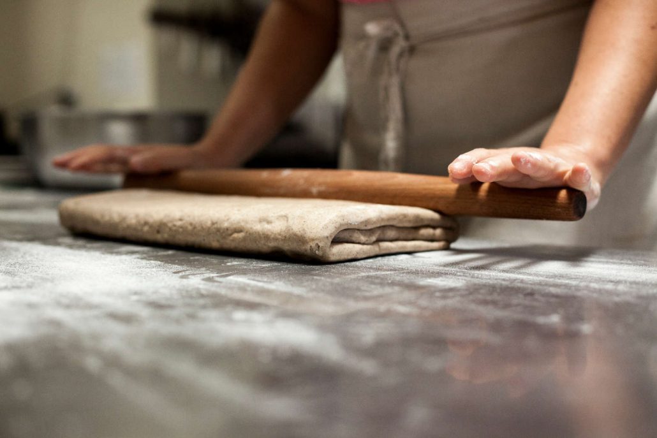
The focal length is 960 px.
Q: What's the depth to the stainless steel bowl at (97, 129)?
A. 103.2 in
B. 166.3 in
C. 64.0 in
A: C.
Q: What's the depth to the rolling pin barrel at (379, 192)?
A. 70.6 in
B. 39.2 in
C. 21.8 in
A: B.
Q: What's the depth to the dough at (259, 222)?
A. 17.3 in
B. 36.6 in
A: B.
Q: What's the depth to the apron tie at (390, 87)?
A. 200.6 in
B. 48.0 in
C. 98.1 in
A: B.
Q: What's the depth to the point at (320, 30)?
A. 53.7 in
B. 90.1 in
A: A.
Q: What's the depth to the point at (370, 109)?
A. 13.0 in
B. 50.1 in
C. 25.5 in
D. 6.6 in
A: B.
